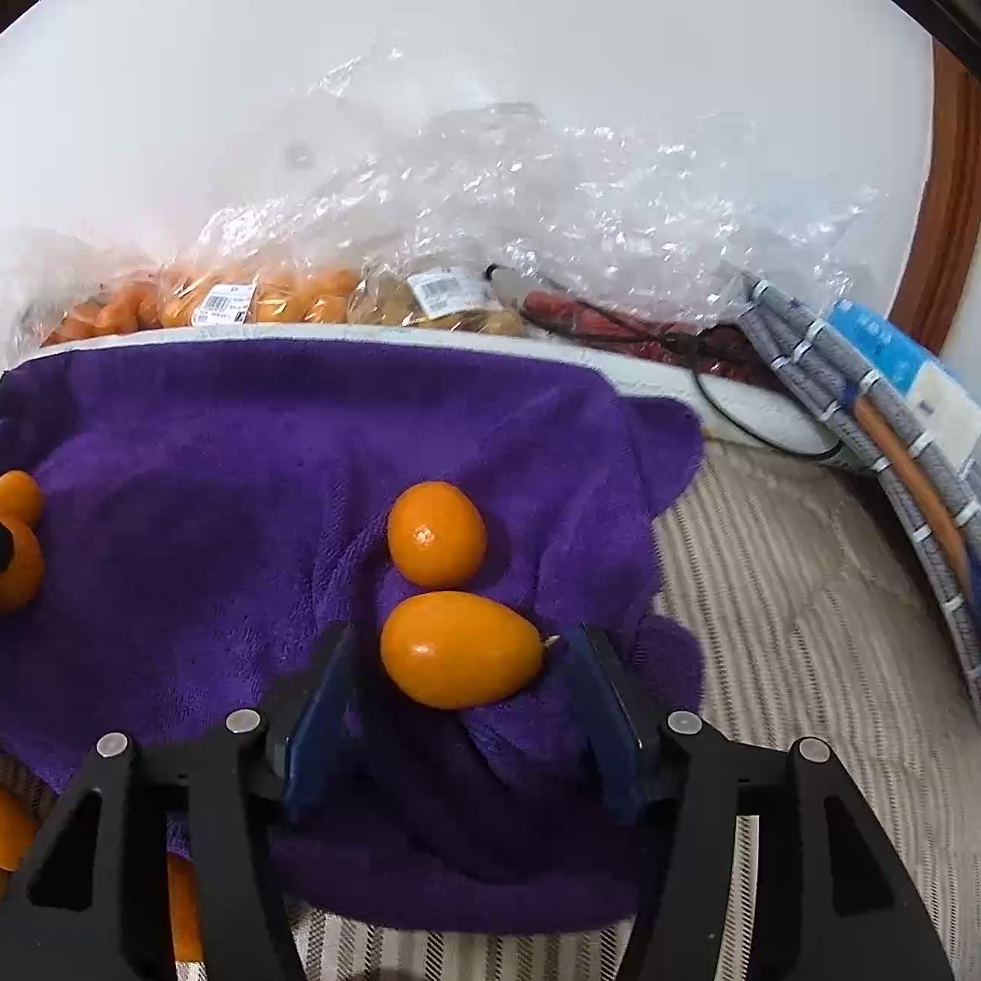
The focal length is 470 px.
Prompt: Suppose the towel at pixel (221, 485) doesn't move. Would the egg-shaped fruit at pixel (447, 648) have to travel farther from the camera or closer to the camera to reach it?
A: farther
B: closer
Response: A: farther

Prompt: Seen in the photo, is the towel at pixel (221, 485) positioned left or right of the egg-shaped fruit at pixel (447, 648)?
A: right
B: left
Response: B: left

Prompt: Is the 9cm opening of the gripper wide enough for the egg-shaped fruit at pixel (447, 648)?
A: No
B: Yes
Response: B: Yes

Prompt: Which direction in the image, down or up, should the towel at pixel (221, 485) be moved toward the egg-shaped fruit at pixel (447, 648)?
A: down
B: up
Response: A: down

